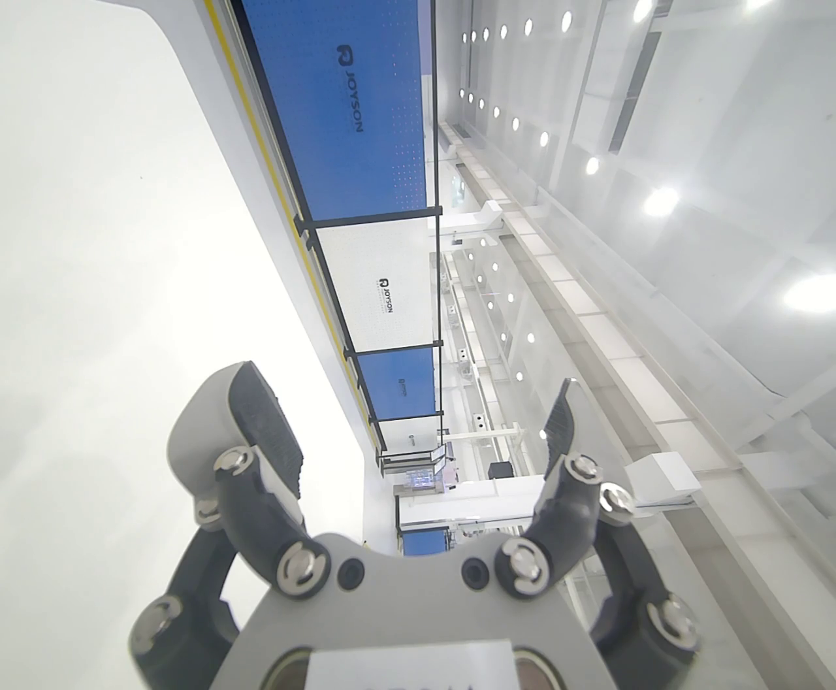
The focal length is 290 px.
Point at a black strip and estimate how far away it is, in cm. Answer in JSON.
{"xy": [428, 212], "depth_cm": 181.0}
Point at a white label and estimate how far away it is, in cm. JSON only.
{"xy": [466, 664], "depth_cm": 4.7}
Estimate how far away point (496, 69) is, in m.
5.66
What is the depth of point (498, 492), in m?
3.74
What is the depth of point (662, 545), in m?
3.10
